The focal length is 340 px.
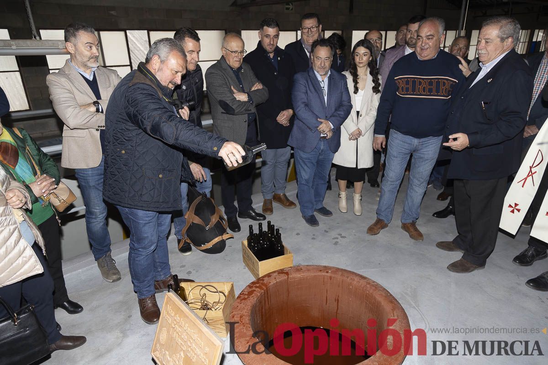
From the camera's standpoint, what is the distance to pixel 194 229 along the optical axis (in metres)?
2.85

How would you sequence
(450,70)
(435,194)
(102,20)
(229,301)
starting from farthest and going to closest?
(102,20), (435,194), (450,70), (229,301)

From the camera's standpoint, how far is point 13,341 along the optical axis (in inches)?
64.9

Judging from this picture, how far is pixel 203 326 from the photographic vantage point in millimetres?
1534

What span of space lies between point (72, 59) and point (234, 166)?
168cm

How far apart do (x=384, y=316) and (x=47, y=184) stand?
6.97 ft

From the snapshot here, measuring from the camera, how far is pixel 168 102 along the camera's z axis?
6.67 ft

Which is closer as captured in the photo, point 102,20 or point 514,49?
point 514,49

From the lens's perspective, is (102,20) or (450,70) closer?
(450,70)

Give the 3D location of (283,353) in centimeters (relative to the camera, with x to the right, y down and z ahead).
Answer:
(7, 123, 246)

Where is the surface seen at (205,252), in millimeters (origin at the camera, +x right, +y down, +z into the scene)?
(-611, 631, 3057)

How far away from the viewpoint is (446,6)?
45.0 feet

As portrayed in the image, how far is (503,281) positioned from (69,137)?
11.4 ft

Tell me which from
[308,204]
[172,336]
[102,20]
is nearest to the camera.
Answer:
[172,336]

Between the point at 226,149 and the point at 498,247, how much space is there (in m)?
2.82

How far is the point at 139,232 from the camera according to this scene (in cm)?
220

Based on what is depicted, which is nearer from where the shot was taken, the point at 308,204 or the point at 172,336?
the point at 172,336

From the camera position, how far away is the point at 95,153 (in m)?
2.52

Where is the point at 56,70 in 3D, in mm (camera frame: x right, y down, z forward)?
(-4617, -2384, 7266)

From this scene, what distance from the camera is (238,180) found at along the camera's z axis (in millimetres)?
3523

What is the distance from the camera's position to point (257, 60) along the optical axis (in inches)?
135

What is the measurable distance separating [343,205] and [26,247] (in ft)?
9.50

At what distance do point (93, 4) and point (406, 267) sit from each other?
787 cm
